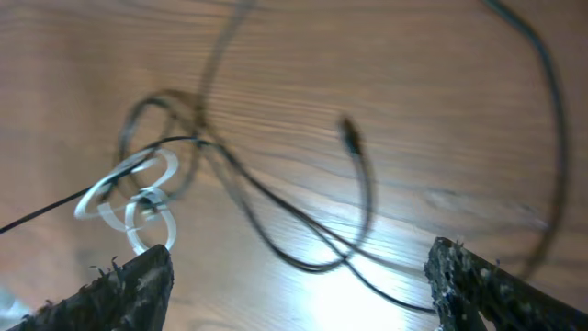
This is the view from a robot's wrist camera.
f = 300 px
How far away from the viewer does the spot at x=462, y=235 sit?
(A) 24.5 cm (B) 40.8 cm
A
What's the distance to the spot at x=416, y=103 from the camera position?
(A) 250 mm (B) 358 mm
A
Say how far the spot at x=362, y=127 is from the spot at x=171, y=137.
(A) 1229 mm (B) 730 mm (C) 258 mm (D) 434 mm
C
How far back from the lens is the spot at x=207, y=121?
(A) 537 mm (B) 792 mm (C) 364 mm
C
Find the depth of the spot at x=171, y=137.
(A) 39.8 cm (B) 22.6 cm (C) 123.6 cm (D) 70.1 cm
A
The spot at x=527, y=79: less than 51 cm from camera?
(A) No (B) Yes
B
